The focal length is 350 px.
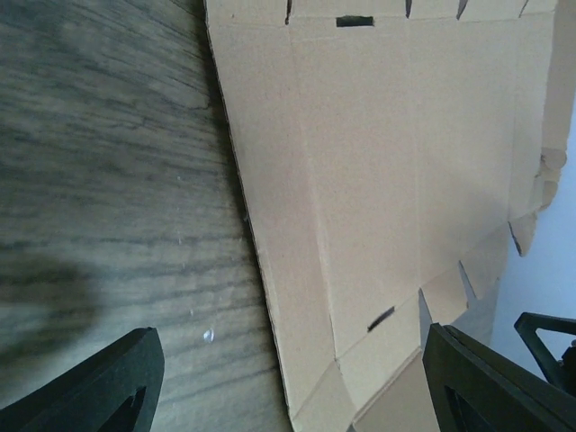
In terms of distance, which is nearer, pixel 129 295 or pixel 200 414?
pixel 129 295

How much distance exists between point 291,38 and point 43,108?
0.102 m

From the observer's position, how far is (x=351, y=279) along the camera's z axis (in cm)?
20.6

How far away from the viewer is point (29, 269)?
87 millimetres

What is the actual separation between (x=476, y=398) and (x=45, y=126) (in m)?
0.115

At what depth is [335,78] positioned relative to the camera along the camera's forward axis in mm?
175

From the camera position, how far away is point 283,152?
0.154 metres

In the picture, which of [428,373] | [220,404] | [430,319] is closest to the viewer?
[428,373]

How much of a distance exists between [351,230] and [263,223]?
6.8 centimetres

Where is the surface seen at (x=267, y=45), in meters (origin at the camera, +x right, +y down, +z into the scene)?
(-0.010, -0.070, 0.141)

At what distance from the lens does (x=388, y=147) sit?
0.217 m

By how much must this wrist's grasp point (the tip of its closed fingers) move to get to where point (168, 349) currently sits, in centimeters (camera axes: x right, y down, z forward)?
(-4.3, 1.0, 2.6)

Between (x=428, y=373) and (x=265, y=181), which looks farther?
(x=265, y=181)

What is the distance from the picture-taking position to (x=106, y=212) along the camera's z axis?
10.1 cm

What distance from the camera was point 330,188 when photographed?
181mm

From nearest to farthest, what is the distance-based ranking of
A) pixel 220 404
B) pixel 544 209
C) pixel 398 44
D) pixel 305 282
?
pixel 220 404, pixel 305 282, pixel 398 44, pixel 544 209

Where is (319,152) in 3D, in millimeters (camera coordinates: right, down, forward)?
(13, -32, 172)

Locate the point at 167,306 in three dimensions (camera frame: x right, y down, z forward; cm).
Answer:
(-4.2, 3.0, 11.9)

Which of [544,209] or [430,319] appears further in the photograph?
[544,209]

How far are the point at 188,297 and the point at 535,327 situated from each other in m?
0.275

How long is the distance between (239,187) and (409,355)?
217mm

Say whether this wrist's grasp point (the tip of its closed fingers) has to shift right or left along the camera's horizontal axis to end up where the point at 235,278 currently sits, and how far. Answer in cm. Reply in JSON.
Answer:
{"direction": "left", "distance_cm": 2.3}

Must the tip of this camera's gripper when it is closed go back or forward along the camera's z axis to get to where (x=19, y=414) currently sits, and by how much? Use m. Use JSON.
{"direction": "back", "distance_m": 0.041}

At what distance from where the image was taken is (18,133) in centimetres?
8.3

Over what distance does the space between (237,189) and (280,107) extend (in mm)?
42

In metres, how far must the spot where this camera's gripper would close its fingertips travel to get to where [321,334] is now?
0.100

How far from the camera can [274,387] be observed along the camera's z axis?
0.169 meters
